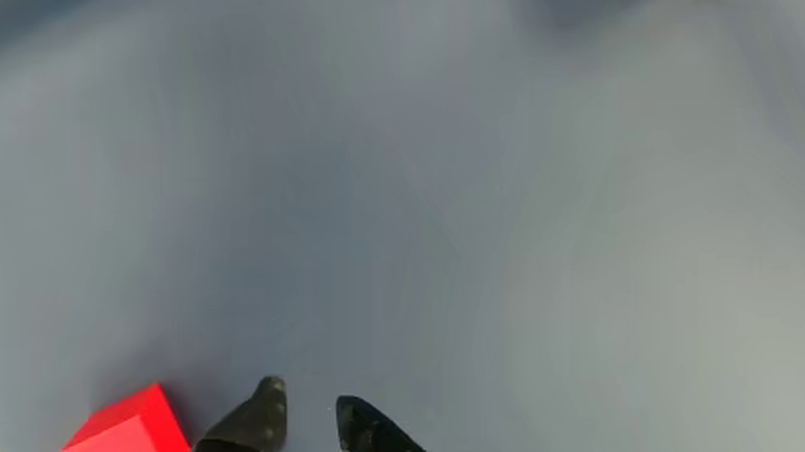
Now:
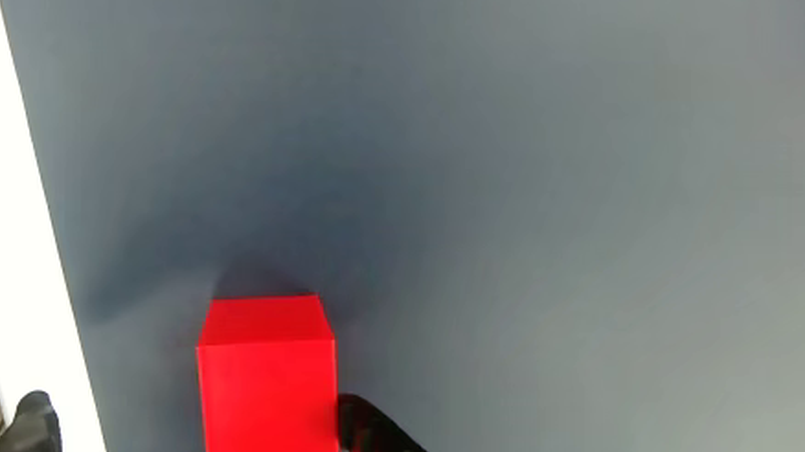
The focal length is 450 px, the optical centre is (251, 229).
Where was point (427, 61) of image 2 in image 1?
[185, 172]
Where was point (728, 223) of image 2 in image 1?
[441, 201]
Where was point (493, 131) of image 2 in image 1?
[247, 199]
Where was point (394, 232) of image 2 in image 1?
[214, 285]
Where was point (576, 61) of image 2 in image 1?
[279, 139]
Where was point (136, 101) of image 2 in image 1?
[15, 258]
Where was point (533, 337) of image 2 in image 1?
[343, 324]
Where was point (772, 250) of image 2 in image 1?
[486, 208]
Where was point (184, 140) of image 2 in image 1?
[54, 272]
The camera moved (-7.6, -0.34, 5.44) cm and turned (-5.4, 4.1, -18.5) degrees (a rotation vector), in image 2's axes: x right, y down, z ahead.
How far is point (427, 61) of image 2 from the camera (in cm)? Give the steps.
Same point in image 1: (185, 172)
Lens distortion: small
Corrected for the turn = (185, 172) rotated by (5.4, -4.1, 18.5) degrees = (180, 104)
Shift in x = 180 - 427 = -247 px
Pixels from centre = 180 - 251 = -71 px
Depth = (focal length * move right - pixels from centre * move ahead) / shift = (450 * (-7.6) - (-71) * 5.44) / (-247) = (-3420 - (-386.24)) / (-247) = -3033.76 / (-247) = 12.3 cm
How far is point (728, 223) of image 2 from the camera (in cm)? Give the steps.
Same point in image 1: (441, 201)
Lens distortion: small
Corrected for the turn = (441, 201) rotated by (5.4, -4.1, 18.5) degrees = (411, 216)
Shift in x = 411 - 728 = -317 px
Pixels from centre = 411 - 251 = 160 px
Depth = (focal length * move right - pixels from centre * move ahead) / shift = (450 * (-7.6) - 160 * 5.44) / (-317) = (-3420 - 870.4) / (-317) = -4290.4 / (-317) = 13.5 cm
